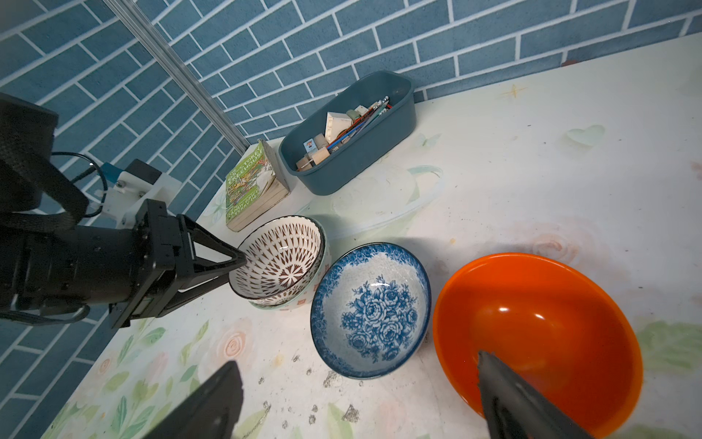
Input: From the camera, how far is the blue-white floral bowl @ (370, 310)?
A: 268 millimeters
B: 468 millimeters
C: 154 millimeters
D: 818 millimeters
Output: A
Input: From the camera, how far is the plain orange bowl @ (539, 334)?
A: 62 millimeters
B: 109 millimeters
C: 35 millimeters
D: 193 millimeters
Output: D
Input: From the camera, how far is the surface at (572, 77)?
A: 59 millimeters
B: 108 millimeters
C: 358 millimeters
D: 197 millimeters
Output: C
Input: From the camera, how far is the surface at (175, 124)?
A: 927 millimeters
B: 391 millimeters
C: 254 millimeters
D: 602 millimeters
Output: D
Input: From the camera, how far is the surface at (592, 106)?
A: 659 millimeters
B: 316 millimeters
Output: B
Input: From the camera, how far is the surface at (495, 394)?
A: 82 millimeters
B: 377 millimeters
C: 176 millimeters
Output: A
